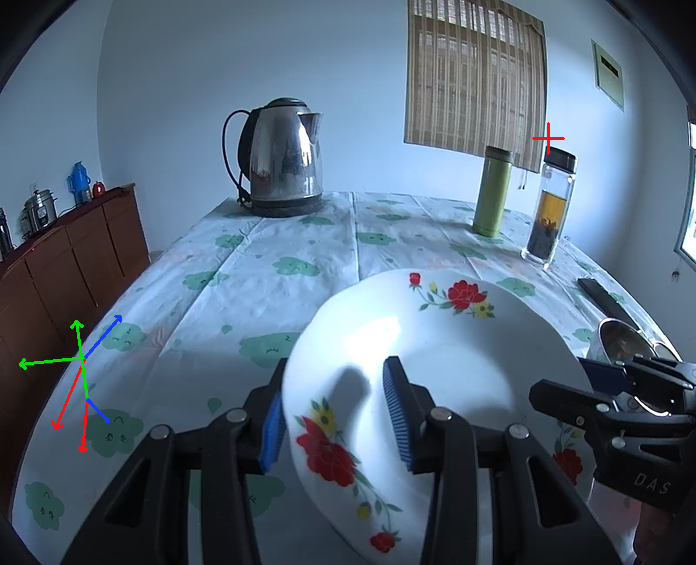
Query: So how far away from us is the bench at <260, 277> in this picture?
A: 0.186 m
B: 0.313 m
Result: B: 0.313 m
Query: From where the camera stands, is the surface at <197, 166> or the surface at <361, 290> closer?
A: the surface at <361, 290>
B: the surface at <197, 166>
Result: A: the surface at <361, 290>
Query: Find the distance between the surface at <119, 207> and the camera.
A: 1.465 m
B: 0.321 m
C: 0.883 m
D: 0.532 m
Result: A: 1.465 m
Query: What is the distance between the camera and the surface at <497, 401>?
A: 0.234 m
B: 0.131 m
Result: B: 0.131 m
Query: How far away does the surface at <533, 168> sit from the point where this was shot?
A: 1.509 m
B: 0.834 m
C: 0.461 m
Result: A: 1.509 m
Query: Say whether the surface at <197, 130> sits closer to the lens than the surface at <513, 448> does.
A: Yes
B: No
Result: B: No
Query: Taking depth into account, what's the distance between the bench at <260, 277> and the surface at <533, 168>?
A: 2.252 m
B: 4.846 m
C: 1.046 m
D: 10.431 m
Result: A: 2.252 m
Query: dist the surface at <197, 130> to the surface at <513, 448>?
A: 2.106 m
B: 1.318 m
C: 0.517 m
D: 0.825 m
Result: A: 2.106 m
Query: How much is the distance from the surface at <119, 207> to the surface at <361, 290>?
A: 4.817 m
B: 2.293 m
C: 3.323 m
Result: B: 2.293 m
